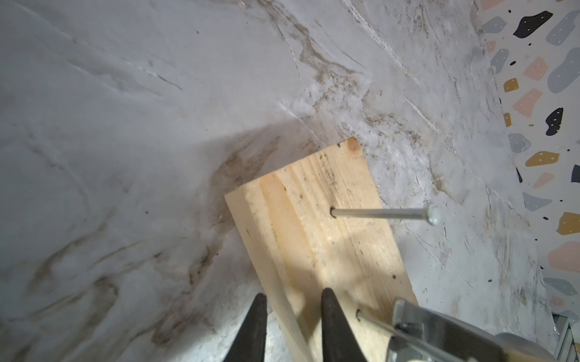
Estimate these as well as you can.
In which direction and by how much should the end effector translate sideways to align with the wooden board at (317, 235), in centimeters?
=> It's 1.5 centimeters to the right.
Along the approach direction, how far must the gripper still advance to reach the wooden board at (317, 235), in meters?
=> The wooden board at (317, 235) is 0.016 meters ahead.
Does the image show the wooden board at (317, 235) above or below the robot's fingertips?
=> The wooden board at (317, 235) appears above the robot's fingertips in the image.
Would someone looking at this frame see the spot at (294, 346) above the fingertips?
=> No.
